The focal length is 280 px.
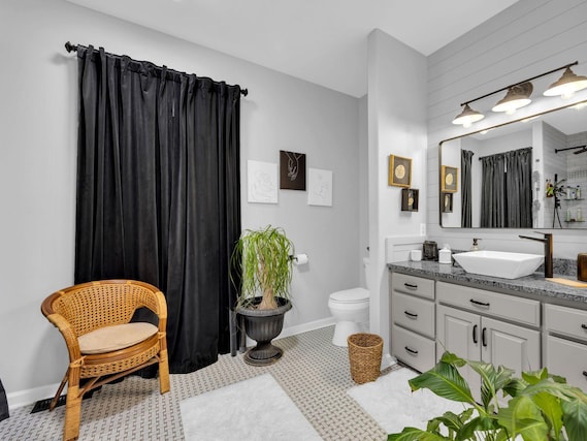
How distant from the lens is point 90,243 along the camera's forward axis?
2.00 m

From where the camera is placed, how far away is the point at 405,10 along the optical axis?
205 cm

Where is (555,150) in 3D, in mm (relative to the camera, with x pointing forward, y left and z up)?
(1775, -1749, 468)

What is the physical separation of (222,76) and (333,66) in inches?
43.6

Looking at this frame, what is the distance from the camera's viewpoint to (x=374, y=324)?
92.0 inches

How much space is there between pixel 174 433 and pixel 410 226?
2.25 m

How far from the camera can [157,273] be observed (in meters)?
2.19

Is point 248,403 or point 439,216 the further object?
point 439,216

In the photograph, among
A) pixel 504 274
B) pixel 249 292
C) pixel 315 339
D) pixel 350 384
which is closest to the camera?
pixel 504 274

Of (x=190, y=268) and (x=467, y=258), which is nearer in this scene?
(x=467, y=258)

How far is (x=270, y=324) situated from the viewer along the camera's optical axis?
231 cm

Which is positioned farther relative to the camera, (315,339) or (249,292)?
(315,339)

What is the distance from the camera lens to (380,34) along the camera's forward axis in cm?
227

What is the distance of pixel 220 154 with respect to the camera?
249 centimetres

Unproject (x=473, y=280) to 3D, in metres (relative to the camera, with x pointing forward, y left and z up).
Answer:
(1.71, -1.14, -0.38)

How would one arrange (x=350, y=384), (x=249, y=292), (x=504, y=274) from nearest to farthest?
(x=504, y=274)
(x=350, y=384)
(x=249, y=292)

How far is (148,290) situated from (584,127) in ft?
10.1

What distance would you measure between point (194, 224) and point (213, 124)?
2.91 feet

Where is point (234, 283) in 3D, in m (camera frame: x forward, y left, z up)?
(2.53, 0.52, -0.57)

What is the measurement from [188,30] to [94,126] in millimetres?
1086

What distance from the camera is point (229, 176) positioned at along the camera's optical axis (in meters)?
2.52

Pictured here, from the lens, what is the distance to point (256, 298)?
2.57 m

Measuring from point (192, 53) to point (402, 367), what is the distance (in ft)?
10.5
